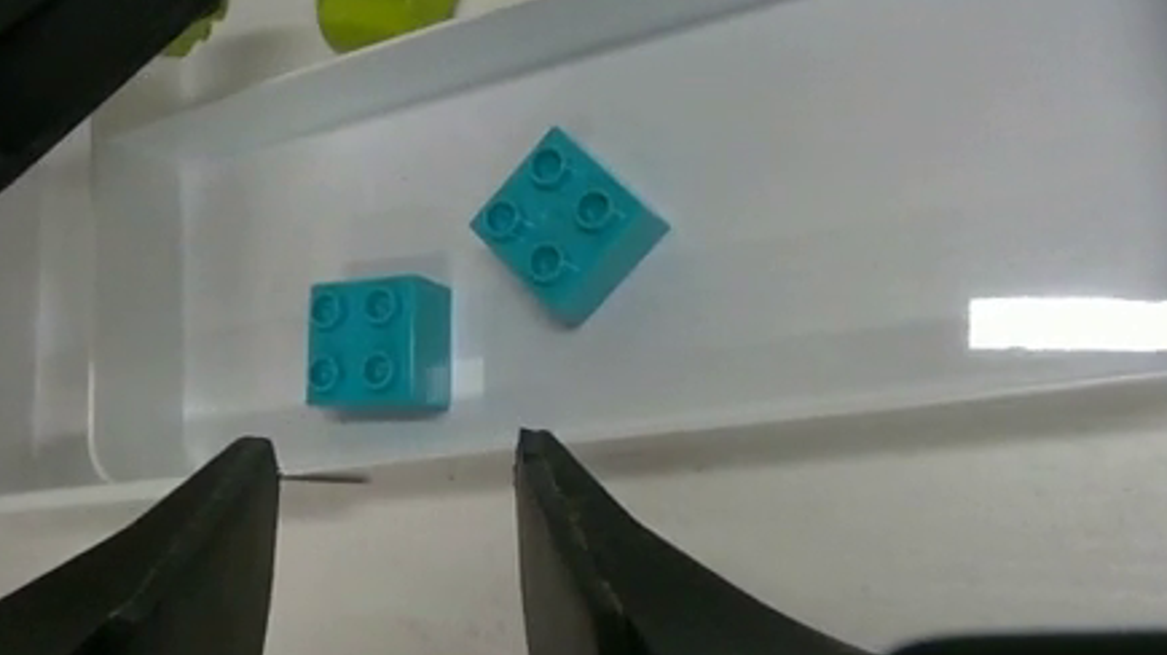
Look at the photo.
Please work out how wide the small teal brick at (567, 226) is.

3.5cm

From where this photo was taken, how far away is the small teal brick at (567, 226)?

24.0cm

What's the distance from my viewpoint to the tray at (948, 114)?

22.3cm

